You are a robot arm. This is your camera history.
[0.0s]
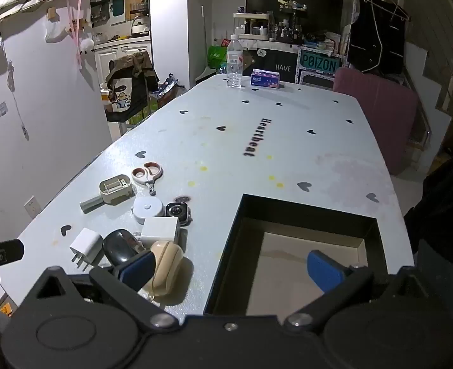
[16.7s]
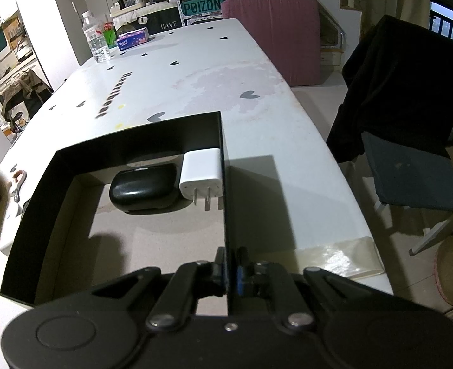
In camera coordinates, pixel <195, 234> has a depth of 0.21 m.
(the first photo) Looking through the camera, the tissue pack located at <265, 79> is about 0.92 m away.
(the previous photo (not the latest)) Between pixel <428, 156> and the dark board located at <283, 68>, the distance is 1.64 m.
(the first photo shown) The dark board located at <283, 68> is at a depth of 1.85 m.
